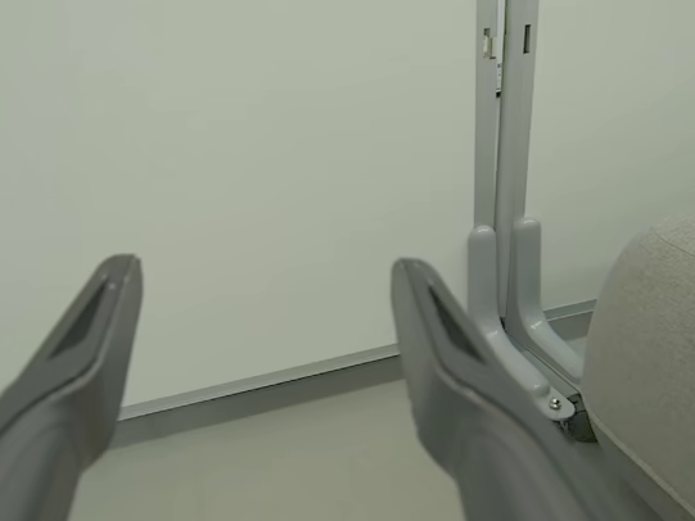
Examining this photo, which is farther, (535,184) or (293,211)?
(535,184)

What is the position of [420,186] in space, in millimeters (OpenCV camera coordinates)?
(94, -97, 848)

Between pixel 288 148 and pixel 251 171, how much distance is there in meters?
0.053

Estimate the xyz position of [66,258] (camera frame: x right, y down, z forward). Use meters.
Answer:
(-0.333, -0.002, 0.714)

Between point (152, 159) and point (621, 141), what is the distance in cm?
63.6

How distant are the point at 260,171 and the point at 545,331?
465 millimetres

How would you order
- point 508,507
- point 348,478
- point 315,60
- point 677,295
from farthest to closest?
point 348,478, point 315,60, point 677,295, point 508,507

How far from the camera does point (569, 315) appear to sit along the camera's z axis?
101.6 cm

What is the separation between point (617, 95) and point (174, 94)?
0.586 metres

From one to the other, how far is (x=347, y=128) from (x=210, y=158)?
173mm

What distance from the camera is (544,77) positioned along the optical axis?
33.27 inches

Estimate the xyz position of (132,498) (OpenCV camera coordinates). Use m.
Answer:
(-0.272, 0.305, 0.781)

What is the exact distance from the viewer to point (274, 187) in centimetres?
77.6

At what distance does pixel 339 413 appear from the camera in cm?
91.7

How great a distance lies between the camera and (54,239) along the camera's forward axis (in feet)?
2.295

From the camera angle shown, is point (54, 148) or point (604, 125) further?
point (604, 125)

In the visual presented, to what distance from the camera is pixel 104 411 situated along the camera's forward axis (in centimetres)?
8.4

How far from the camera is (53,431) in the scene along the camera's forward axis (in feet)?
0.239

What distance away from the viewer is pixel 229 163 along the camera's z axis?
742 millimetres

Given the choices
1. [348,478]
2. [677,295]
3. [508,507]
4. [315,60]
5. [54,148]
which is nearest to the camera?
[508,507]

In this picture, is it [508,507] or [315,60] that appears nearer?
[508,507]

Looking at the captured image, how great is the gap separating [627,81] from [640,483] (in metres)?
0.512

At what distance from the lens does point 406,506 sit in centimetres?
76.7
